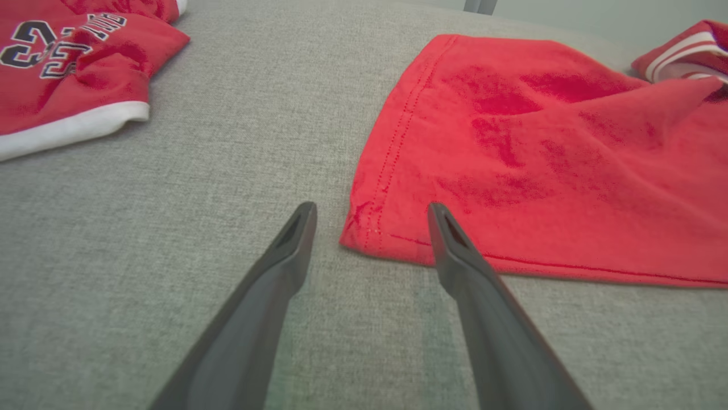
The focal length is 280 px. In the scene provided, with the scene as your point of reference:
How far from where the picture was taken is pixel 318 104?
0.163 metres

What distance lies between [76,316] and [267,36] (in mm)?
205

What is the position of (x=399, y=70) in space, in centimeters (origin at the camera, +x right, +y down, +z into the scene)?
(2.5, -8.8, 19.3)

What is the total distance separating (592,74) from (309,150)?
17.2 cm

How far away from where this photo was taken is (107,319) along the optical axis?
0.308 feet

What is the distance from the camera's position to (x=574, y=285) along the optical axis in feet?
0.370

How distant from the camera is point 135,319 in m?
0.095

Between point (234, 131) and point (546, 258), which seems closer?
point (546, 258)

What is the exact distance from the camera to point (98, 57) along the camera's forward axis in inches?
5.74

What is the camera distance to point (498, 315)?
0.064 metres

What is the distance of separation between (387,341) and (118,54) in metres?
0.197

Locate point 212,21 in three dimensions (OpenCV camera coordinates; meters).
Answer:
(-0.125, -0.145, 0.224)

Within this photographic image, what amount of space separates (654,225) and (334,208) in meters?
0.151

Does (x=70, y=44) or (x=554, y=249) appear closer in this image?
(x=554, y=249)

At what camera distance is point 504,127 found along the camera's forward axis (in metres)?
0.146

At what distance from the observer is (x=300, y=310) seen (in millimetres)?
101

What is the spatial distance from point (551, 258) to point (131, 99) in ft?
0.696

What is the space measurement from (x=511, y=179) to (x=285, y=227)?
107 mm

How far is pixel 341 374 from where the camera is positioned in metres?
0.092

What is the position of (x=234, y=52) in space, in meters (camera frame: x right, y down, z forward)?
(-0.091, -0.102, 0.193)

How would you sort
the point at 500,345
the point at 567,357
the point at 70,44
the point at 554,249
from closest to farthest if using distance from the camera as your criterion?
1. the point at 500,345
2. the point at 567,357
3. the point at 554,249
4. the point at 70,44

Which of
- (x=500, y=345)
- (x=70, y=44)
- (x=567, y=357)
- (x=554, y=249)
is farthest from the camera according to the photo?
(x=70, y=44)

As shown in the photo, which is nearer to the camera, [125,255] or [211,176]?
[125,255]
